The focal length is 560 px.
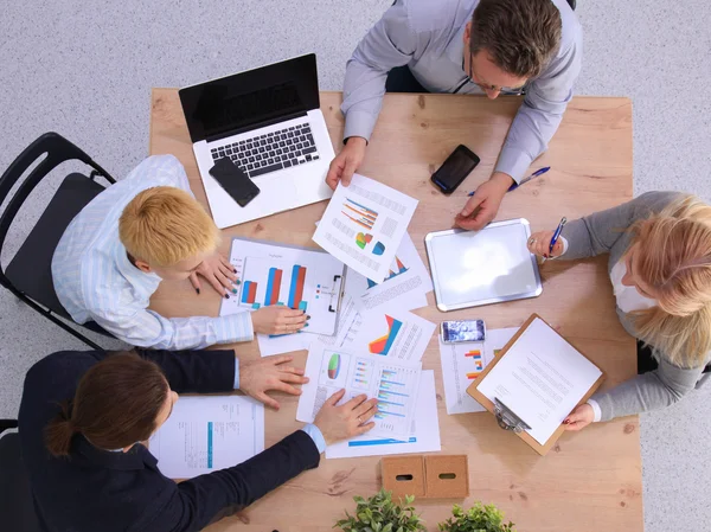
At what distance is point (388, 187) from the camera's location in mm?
1394

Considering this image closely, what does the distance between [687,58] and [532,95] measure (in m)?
1.32

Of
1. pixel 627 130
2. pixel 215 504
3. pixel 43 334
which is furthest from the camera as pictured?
pixel 43 334

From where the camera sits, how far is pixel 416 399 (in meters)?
1.31

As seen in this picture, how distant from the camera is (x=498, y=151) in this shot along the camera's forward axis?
143cm

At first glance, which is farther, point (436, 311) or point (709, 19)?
point (709, 19)

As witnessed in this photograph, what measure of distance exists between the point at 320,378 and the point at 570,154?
842mm

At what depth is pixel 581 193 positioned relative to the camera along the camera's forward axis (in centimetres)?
142

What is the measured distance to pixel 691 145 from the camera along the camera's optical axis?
2193 mm

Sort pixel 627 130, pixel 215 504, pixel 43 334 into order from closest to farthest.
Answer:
1. pixel 215 504
2. pixel 627 130
3. pixel 43 334

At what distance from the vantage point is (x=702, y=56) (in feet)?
7.41

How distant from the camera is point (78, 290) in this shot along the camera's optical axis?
1.29m

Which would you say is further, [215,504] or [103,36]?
[103,36]

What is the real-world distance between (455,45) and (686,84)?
54.1 inches

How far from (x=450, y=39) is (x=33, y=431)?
1291mm

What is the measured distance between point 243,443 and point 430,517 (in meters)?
0.45

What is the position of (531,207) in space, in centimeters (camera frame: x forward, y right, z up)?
(141, 44, 15)

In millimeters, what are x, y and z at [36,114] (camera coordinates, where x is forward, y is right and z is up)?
(2125, -1207, 573)

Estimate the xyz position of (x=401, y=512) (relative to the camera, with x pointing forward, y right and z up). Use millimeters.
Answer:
(1152, 93, -505)

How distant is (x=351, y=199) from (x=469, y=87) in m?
0.51

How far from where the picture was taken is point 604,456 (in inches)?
51.1

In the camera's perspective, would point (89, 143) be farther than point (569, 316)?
Yes

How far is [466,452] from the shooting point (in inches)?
50.6
